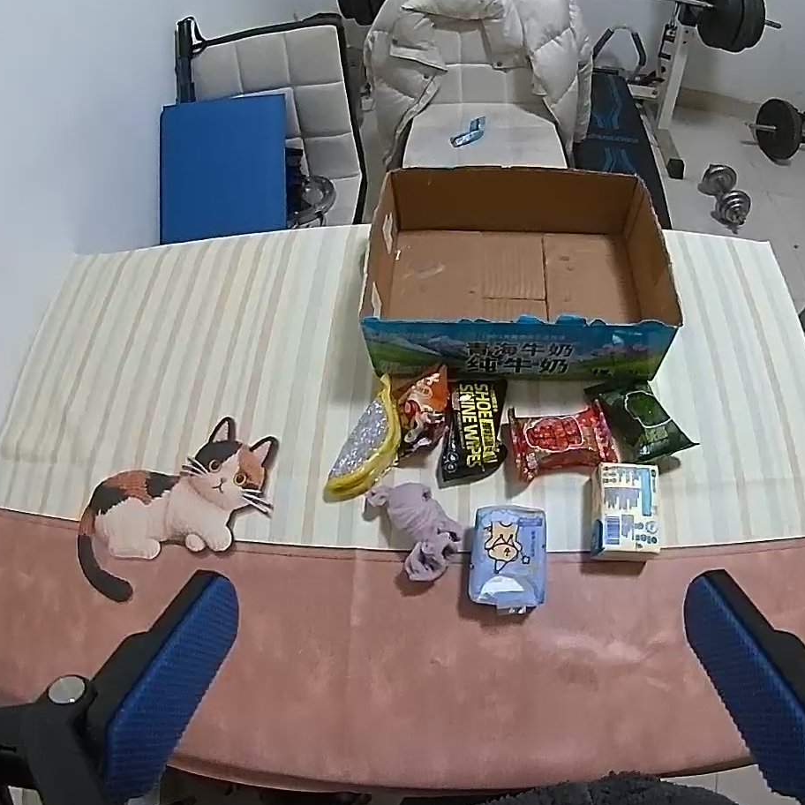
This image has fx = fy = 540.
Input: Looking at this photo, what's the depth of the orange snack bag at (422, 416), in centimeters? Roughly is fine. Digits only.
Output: 56
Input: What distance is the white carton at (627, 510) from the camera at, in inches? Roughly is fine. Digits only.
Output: 20
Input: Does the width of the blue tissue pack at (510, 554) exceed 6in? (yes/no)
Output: no
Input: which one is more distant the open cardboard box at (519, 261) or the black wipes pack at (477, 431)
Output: open cardboard box
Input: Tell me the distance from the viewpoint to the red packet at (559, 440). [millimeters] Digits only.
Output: 568
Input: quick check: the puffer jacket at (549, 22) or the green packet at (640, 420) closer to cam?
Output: green packet
